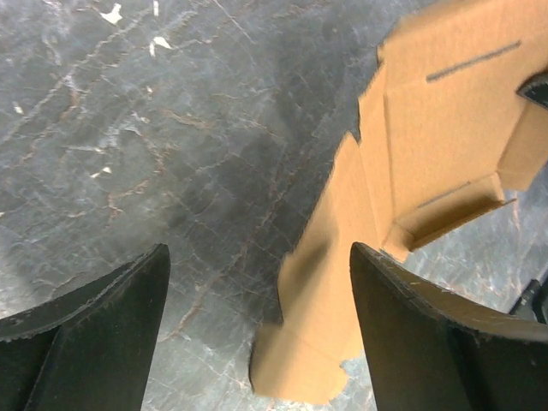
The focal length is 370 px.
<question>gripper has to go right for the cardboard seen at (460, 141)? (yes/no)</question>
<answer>yes</answer>
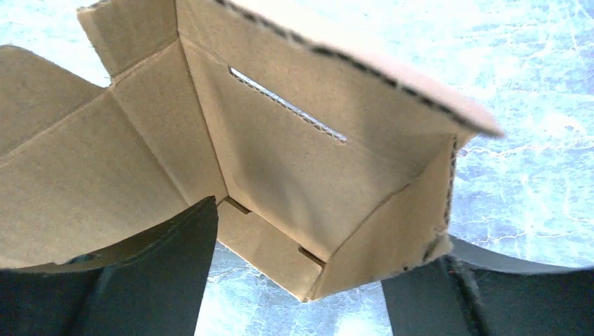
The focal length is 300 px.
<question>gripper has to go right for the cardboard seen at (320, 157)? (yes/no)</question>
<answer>yes</answer>
